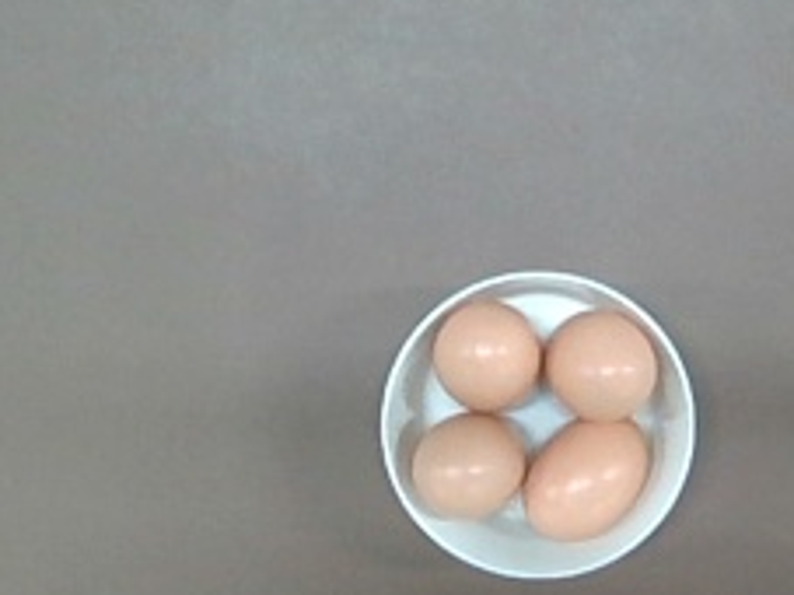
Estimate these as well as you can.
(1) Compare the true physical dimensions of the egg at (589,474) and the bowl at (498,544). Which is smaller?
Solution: the egg
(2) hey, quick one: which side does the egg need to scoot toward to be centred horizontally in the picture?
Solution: left
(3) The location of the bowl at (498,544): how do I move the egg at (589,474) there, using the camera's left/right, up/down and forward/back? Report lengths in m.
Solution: left by 0.034 m / down by 0.029 m / forward by 0.022 m
